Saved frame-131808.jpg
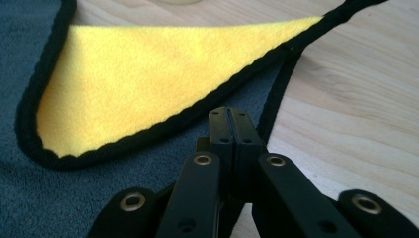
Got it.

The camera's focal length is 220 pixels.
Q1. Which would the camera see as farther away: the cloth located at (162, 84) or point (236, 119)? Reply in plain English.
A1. Seen from the camera, of the cloth located at (162, 84) and point (236, 119) the further one is the cloth located at (162, 84).

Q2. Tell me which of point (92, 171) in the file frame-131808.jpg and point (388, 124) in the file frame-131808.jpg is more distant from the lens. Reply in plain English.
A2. In terms of distance to the camera, between point (92, 171) in the file frame-131808.jpg and point (388, 124) in the file frame-131808.jpg the larger belongs to point (388, 124) in the file frame-131808.jpg.

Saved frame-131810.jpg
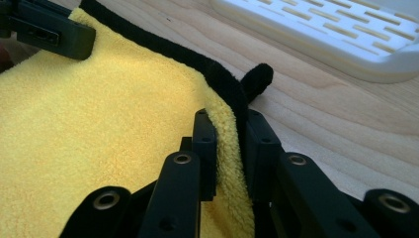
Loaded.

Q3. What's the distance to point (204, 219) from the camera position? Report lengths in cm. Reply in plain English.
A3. Point (204, 219) appears at a camera distance of 8.6 centimetres.

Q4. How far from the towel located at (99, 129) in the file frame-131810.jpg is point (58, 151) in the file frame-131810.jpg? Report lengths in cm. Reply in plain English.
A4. The distance separating point (58, 151) in the file frame-131810.jpg and the towel located at (99, 129) in the file frame-131810.jpg is roughly 2.3 centimetres.

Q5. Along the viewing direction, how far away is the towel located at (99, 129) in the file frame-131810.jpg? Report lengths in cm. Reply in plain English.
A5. The camera's distance to the towel located at (99, 129) in the file frame-131810.jpg comes out to 11.6 centimetres.

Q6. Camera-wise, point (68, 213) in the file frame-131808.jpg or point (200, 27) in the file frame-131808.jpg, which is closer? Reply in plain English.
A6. Of point (68, 213) in the file frame-131808.jpg and point (200, 27) in the file frame-131808.jpg, the lower depth value goes to point (68, 213) in the file frame-131808.jpg.

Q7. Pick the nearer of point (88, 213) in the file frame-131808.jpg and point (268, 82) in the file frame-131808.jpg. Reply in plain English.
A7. Between point (88, 213) in the file frame-131808.jpg and point (268, 82) in the file frame-131808.jpg, the lens is nearest to point (88, 213) in the file frame-131808.jpg.

